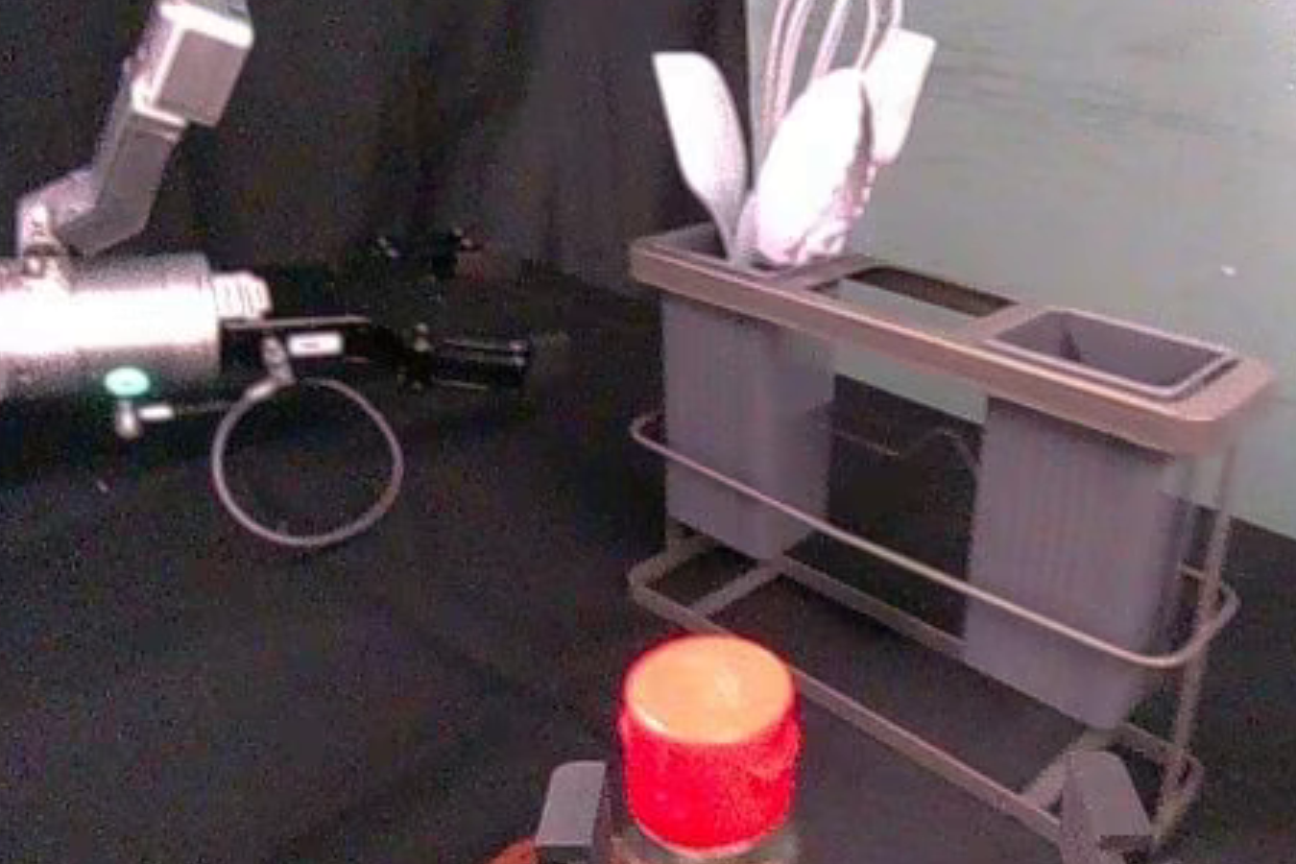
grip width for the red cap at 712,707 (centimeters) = 3
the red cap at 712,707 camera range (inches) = 8
